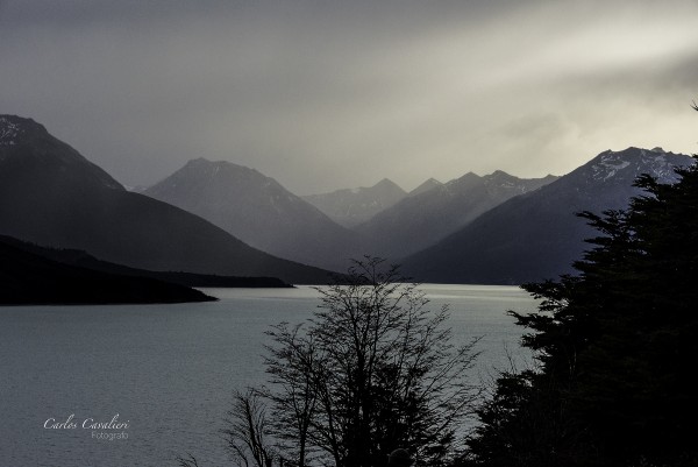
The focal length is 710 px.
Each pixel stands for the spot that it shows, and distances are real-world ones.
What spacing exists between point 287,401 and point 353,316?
4.13 metres

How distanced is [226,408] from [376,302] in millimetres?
44960

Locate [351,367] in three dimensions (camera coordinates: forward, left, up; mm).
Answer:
(27078, -111, -5109)

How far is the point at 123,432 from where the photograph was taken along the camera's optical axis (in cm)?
5831

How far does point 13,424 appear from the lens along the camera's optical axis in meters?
61.8

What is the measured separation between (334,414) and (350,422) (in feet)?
2.65

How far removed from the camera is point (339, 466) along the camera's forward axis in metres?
25.2

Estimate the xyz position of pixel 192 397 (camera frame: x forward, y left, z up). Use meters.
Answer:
(75.00, 16.55, -17.35)

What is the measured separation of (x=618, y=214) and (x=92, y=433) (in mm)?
45267

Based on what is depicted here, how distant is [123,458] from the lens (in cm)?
5019

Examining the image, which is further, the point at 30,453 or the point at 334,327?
the point at 30,453

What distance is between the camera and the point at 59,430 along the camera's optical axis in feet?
198

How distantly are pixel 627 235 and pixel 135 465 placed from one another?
36591 mm

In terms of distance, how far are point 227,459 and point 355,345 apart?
2676 cm

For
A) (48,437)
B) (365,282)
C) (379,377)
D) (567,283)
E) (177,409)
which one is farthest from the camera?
(177,409)

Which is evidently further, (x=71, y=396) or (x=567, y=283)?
(x=71, y=396)

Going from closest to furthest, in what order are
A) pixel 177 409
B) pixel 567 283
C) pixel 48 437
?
pixel 567 283, pixel 48 437, pixel 177 409

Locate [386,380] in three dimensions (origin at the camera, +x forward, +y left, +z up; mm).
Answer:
(26469, -1411, -5472)

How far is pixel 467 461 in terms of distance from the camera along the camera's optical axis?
2931 cm

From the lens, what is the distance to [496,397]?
36.2 metres

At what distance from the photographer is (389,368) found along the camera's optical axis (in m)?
26.7

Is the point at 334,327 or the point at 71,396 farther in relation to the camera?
the point at 71,396

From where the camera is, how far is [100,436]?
57500 millimetres
